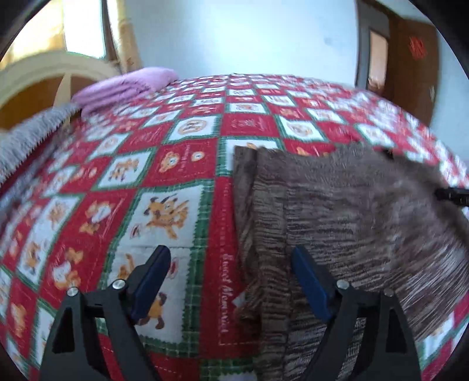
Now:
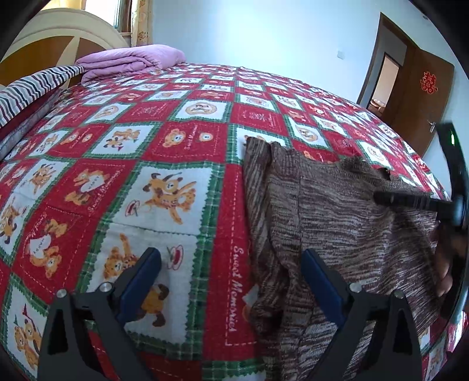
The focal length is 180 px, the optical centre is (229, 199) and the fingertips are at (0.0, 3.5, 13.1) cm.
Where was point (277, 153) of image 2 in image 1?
[261, 158]
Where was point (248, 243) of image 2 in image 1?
[237, 250]
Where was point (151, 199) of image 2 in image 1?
[151, 221]
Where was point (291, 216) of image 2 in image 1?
[275, 219]
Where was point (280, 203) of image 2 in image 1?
[264, 208]
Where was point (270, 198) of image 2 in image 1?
[254, 205]
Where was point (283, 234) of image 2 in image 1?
[267, 238]
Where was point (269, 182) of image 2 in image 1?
[254, 189]
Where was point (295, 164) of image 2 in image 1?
[281, 165]
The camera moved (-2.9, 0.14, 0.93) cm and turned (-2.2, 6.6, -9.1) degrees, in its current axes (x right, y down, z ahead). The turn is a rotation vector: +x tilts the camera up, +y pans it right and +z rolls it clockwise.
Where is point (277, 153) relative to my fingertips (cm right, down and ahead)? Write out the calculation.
Match in image 1: (261, 158)
Lens distortion: small
Corrected for the turn = (261, 158) rotated by (2.2, -6.6, 9.1) degrees = (247, 155)
Parallax in x = 247 - 277 = -30 px
Pixels from centre = 247 - 229 = 18 px
Depth = (focal length * move right - pixels from centre * move ahead) / parallax = (180 * (-2.9) - 18 * 0.93) / (-30) = (-522 - 16.74) / (-30) = -538.74 / (-30) = 18.0 cm
Right of the camera ≈ 5.0 cm
Down from the camera ≈ -4.9 cm
From the fingertips = (right, down, depth) - fingertips = (5.0, -4.9, 18.0) - (0.0, 3.5, 13.1) = (5.0, -8.4, 4.9) cm
Between the fingers? no
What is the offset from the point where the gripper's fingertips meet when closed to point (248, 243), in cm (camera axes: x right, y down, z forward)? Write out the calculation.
Match in image 1: (237, 250)
Lens distortion: small
Corrected for the turn = (237, 250) rotated by (2.2, -6.6, 9.1) degrees = (209, 242)
Parallax in x = 209 - 248 = -39 px
Pixels from centre = 209 - 229 = -20 px
Depth = (focal length * move right - pixels from centre * move ahead) / parallax = (180 * (-2.9) - (-20) * 0.93) / (-39) = (-522 - (-18.6)) / (-39) = -503.4 / (-39) = 12.9 cm
Right of the camera = (x - centre x) * depth / focal length = (248 - 229) * 12.9 / 180 = 1.4 cm
Down from the camera = (y - centre y) * depth / focal length = (243 - 199) * 12.9 / 180 = 3.2 cm
From the fingertips = (right, down, depth) - fingertips = (1.4, 3.2, 12.9) - (0.0, 3.5, 13.1) = (1.4, -0.3, -0.2) cm
Between the fingers? yes
